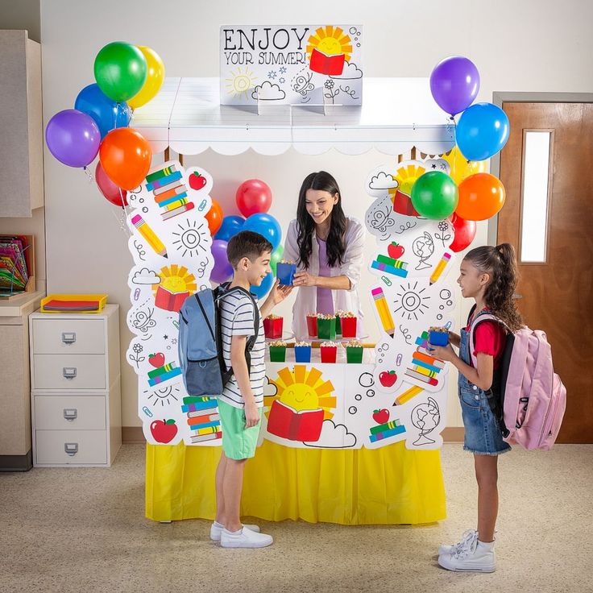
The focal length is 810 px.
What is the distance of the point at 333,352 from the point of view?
3562mm

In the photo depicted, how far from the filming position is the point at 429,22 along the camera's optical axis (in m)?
4.50

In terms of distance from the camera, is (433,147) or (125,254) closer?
(433,147)

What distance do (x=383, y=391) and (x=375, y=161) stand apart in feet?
5.20

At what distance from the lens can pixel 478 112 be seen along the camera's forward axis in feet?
10.6

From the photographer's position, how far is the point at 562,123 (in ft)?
15.2

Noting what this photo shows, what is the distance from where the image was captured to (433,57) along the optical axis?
4.53 metres

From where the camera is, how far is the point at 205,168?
4602 millimetres

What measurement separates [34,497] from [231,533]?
3.80ft

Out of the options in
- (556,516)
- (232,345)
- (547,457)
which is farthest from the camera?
(547,457)

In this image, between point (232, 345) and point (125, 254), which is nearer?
point (232, 345)

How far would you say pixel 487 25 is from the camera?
4.52 m

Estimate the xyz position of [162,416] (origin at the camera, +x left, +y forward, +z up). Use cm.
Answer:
(60, 361, -54)

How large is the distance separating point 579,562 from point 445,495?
0.67 metres

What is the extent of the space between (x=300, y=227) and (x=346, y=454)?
42.2 inches

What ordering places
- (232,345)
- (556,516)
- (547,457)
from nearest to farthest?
(232,345) → (556,516) → (547,457)

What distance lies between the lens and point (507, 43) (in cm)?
454

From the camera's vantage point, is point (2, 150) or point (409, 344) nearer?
point (409, 344)

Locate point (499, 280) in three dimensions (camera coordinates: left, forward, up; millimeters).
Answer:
(-773, 3068, 60)

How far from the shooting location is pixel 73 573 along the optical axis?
325 centimetres

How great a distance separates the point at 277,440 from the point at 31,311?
5.53ft

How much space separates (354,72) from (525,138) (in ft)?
5.03

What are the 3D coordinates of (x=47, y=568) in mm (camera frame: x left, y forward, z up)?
(1013, 3289, -1108)
